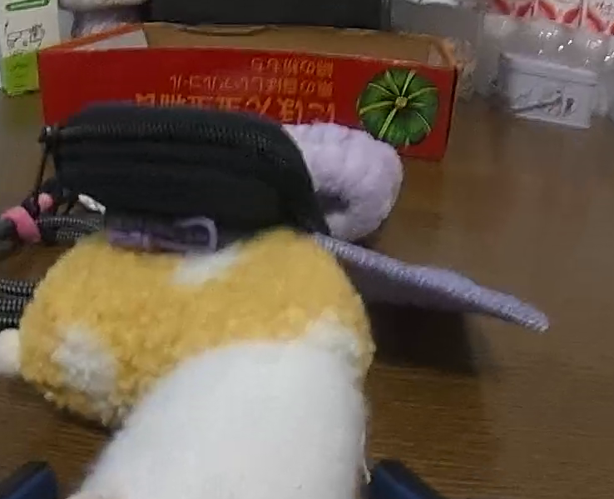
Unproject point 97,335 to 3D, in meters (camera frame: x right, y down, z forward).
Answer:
(-0.054, 0.022, 0.152)

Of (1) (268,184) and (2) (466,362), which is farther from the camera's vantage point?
(2) (466,362)

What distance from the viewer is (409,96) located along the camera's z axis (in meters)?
0.43

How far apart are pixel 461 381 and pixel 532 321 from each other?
0.130 feet

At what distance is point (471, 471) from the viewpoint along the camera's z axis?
0.557 ft

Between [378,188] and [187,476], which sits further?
[378,188]

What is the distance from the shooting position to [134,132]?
15.1cm

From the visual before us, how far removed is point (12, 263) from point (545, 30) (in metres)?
0.65

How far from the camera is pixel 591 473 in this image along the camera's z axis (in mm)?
171

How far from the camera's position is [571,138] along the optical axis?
1.897ft

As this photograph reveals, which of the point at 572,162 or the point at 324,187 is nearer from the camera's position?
the point at 324,187

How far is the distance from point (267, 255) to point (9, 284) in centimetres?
12.2

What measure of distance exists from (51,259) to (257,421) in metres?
0.19

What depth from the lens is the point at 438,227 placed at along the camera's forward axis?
33.5cm

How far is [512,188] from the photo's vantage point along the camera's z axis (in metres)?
0.41

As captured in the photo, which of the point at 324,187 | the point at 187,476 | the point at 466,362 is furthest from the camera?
the point at 324,187

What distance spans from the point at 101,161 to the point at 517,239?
9.61 inches

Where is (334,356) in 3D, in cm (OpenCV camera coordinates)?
(0.6, 2.4, 13.9)

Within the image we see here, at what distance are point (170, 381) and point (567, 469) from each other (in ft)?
0.41

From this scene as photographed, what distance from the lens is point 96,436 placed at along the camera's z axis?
0.562ft

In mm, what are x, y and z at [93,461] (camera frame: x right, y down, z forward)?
(-60, 60, 161)

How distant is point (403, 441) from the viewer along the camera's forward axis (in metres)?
0.18

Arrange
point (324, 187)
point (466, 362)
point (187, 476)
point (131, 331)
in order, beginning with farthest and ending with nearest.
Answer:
1. point (324, 187)
2. point (466, 362)
3. point (131, 331)
4. point (187, 476)
